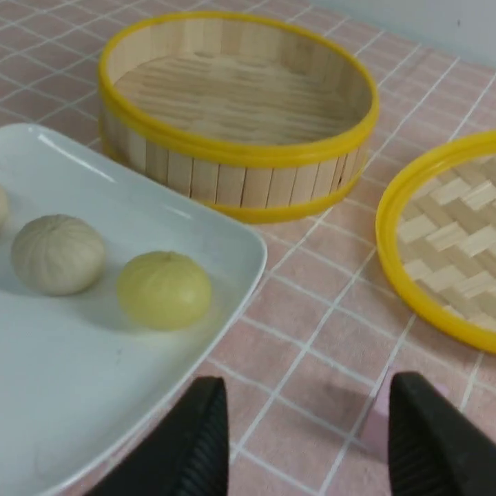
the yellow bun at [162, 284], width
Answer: 5.3 centimeters
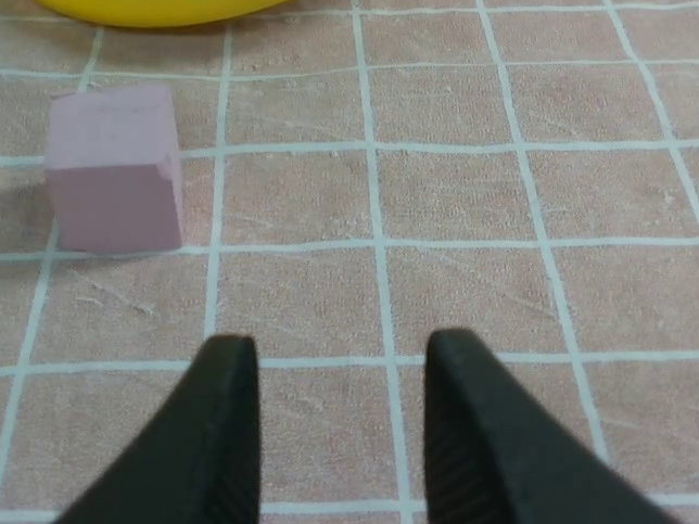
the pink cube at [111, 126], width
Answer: 3.6 centimeters
